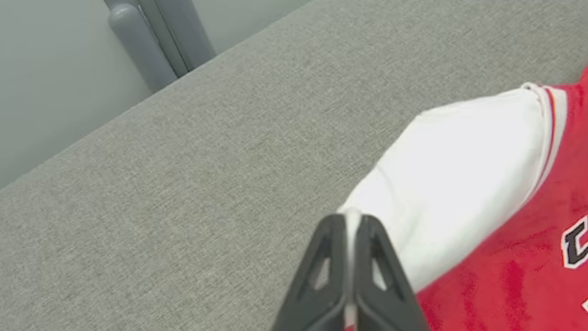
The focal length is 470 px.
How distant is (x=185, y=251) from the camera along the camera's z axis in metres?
0.28

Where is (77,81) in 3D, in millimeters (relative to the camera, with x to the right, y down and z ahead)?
(-275, -106, 634)

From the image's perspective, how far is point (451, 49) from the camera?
33.5 centimetres

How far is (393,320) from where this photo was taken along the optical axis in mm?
75

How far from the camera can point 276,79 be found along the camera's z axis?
34.9 centimetres

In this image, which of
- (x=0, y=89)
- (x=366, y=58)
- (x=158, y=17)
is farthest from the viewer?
(x=158, y=17)

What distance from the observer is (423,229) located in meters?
0.14

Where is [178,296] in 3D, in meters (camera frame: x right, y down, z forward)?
(-0.064, 0.074, 0.265)

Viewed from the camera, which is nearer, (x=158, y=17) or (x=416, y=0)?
(x=416, y=0)

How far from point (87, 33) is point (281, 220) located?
446mm

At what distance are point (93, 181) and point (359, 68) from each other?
0.647ft

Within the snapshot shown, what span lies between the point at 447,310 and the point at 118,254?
19.2 centimetres

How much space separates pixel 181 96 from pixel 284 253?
15.7cm

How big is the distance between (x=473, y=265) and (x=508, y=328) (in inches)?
1.42

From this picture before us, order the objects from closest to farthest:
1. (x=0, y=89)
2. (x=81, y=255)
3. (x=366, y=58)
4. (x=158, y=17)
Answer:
(x=81, y=255) → (x=366, y=58) → (x=0, y=89) → (x=158, y=17)

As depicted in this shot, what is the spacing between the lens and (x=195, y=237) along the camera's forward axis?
11.14 inches

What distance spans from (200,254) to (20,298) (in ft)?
0.36

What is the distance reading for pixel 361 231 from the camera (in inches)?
3.85

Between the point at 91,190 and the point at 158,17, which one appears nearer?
the point at 91,190

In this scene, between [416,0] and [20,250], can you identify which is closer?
[20,250]

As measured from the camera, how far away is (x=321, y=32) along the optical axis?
374 mm

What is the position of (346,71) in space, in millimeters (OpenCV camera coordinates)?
(38, -66, 340)

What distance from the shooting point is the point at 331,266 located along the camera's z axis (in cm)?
8.9
